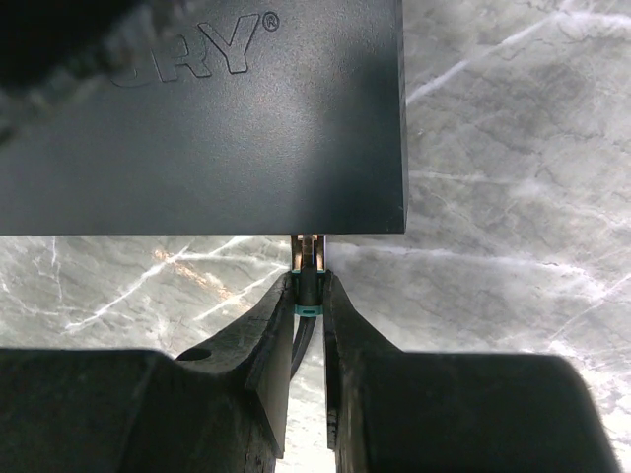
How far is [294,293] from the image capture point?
0.436ft

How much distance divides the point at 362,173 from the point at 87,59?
7.5 centimetres

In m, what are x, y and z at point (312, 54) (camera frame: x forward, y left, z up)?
(0.091, 0.003, 0.042)

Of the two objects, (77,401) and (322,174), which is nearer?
(77,401)

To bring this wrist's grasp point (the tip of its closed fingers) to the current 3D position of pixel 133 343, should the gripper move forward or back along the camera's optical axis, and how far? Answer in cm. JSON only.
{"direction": "forward", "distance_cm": 5.5}

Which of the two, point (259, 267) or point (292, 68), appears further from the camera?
point (259, 267)

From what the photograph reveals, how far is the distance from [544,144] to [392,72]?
0.049 m

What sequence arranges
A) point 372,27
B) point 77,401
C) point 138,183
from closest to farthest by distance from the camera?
point 77,401
point 372,27
point 138,183

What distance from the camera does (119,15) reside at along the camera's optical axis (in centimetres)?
9.2

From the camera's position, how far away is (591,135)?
0.334ft

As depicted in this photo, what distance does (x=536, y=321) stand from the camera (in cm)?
13.9

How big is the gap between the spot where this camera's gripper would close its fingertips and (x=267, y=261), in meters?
0.018

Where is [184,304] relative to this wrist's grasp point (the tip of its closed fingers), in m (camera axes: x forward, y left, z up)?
(0.028, 0.058, -0.014)

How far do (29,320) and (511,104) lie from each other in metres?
0.256

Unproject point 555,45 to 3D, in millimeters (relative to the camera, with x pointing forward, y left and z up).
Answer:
(93, -56, 46)

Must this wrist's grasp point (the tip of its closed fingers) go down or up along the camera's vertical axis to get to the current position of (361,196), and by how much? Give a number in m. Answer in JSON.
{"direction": "up", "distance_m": 0.029}

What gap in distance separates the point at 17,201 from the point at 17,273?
0.301 feet

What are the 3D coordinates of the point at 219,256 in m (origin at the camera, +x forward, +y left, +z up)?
(0.156, 0.041, -0.009)

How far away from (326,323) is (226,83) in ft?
0.211

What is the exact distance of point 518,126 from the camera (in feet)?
0.344

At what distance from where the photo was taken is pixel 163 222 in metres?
0.117

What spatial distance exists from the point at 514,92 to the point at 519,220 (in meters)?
0.039

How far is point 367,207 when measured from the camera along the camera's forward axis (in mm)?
104

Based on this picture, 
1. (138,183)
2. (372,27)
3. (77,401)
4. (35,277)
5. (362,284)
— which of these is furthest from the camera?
(35,277)

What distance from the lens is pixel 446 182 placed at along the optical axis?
0.118m

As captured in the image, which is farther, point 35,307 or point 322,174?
point 35,307

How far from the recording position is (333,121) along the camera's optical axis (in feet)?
0.318
